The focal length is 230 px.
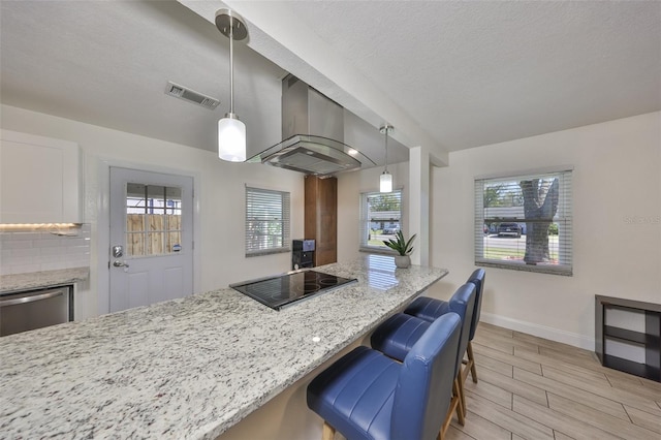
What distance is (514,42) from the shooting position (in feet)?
4.45

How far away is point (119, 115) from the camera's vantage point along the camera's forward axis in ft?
7.39

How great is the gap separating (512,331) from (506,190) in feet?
5.62

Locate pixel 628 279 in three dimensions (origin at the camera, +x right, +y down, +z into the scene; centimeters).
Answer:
(289, 58, 227)

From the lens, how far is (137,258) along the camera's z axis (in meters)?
2.75

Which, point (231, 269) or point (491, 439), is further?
point (231, 269)

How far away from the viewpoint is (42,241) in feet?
7.44

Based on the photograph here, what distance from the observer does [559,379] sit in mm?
1998

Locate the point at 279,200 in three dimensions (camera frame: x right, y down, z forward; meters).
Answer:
(-0.92, -0.34, 4.20)

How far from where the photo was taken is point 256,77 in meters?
1.73

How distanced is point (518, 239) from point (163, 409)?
3.53m

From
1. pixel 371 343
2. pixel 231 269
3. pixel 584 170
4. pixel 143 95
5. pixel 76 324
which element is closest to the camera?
pixel 76 324

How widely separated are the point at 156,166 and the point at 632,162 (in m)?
5.08

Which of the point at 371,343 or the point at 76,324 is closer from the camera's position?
the point at 76,324

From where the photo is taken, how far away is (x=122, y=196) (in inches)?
106

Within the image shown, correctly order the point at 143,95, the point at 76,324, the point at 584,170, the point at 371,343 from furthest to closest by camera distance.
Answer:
the point at 584,170
the point at 143,95
the point at 371,343
the point at 76,324

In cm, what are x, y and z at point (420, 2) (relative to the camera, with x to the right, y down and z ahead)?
(43, -104, 112)

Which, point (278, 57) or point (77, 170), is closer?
point (278, 57)

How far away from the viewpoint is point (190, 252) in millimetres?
3117

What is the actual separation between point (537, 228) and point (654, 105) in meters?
1.35

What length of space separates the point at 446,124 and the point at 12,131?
12.7ft

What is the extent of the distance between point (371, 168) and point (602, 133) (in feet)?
8.86

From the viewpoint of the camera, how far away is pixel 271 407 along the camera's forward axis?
0.96 meters
